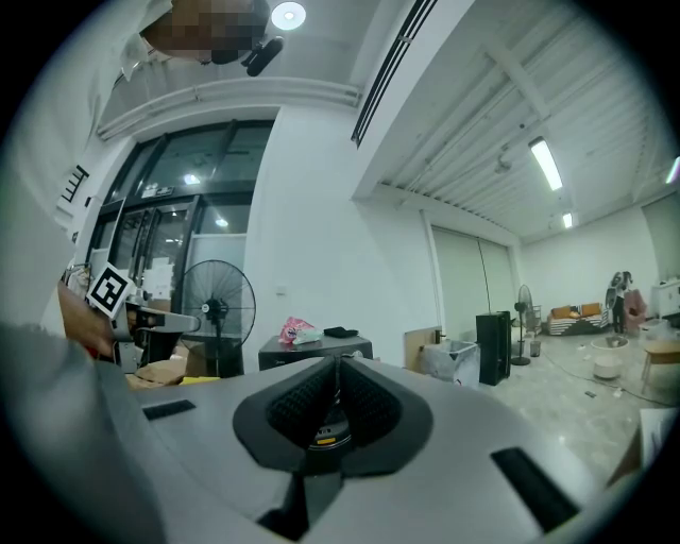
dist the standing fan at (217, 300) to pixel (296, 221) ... 1.15 m.
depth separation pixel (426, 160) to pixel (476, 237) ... 1.38 m.
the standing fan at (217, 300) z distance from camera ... 1.19 m.
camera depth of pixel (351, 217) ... 1.93 m.
